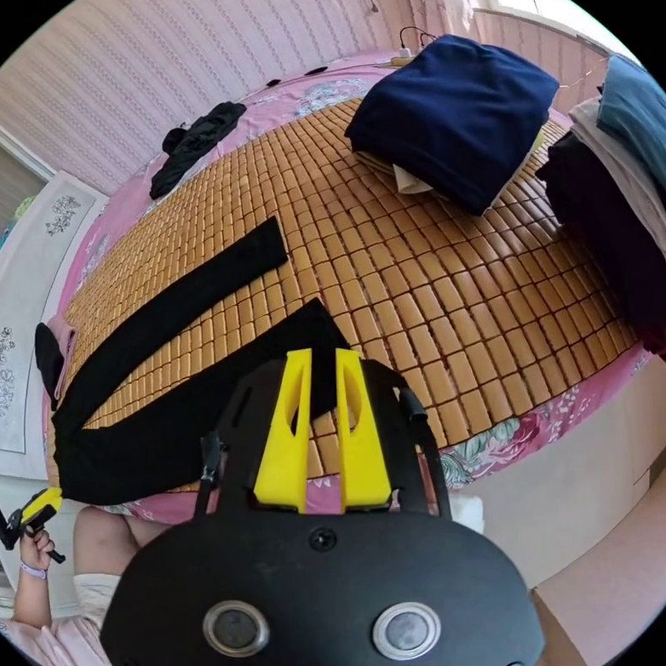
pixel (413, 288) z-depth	24 centimetres.
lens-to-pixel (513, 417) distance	17 centimetres.
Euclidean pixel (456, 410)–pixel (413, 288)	13 centimetres.
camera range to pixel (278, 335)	26 centimetres.
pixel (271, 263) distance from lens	30 centimetres.
